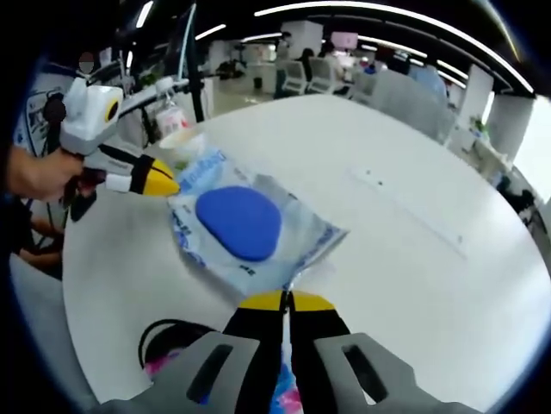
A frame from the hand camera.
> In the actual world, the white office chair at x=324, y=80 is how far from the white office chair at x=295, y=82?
53.6 cm
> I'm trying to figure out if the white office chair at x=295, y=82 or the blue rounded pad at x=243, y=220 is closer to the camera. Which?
the blue rounded pad
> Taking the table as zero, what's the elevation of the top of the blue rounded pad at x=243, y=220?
4.4 cm
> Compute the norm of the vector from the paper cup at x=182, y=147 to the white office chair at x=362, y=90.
240.0 cm
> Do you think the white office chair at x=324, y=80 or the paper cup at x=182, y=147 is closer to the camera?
the paper cup
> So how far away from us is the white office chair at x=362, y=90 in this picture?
179.4 cm
